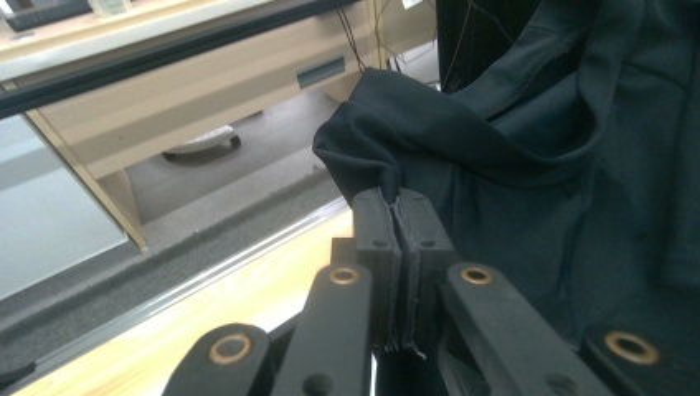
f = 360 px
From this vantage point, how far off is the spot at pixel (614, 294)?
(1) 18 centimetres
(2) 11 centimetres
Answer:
(1) 18 centimetres
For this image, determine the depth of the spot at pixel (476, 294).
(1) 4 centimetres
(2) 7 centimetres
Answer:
(2) 7 centimetres
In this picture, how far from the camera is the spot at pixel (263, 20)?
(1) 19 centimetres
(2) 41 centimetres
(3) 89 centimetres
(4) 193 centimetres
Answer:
(3) 89 centimetres
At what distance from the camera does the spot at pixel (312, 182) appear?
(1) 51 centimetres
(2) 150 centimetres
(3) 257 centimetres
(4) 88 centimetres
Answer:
(2) 150 centimetres
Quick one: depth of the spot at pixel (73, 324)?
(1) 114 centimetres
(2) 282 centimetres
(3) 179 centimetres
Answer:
(1) 114 centimetres
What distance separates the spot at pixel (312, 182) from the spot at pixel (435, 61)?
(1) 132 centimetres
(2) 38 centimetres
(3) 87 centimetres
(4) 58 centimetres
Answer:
(3) 87 centimetres
